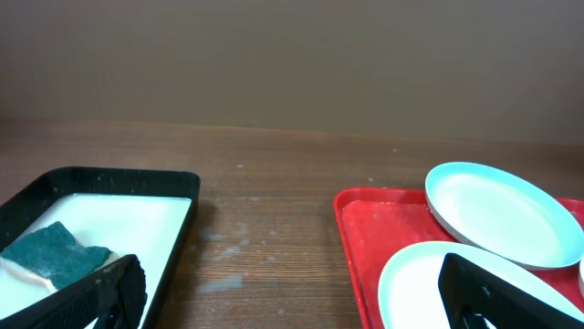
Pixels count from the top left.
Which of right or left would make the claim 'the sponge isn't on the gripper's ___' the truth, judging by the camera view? right
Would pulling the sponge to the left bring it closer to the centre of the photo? no
